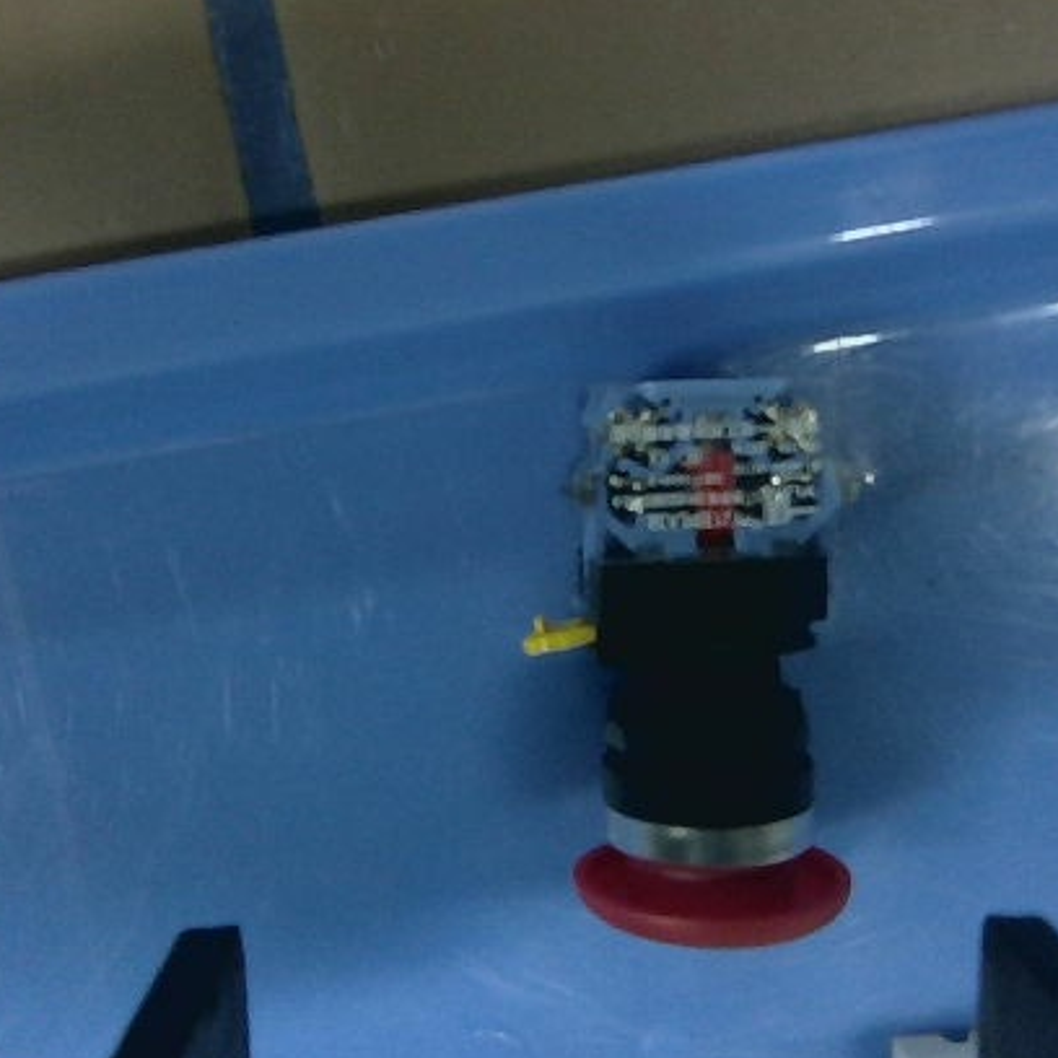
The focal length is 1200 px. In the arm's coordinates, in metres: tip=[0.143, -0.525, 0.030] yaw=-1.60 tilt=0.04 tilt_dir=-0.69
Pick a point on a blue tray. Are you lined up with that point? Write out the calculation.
Blue tray: at (136, 576)
Going straight down, the gripper lands at: (596, 912)
Error right in the picture ≈ -0.069 m
Error up in the picture ≈ 0.047 m
Picture right, in the arm's axes = (cos(yaw), sin(yaw)) = (cos(-1.60), sin(-1.60)) = (-0.029, -1.000)
Picture up, in the arm's axes = (-sin(yaw), cos(yaw)) = (1.000, -0.029)
Move = error right × picture right + error up × picture up = -0.069 × (-0.029, -1.000) + 0.047 × (1.000, -0.029) = (0.049, 0.068) m
Target = tip + move = (0.143, -0.525) + (0.049, 0.068) = (0.192, -0.457) m
Distance to move = √(0.049² + 0.068²) = 0.084 m
Lined up (within 0.02 m)? 0.084 ≥ 0.02, so no
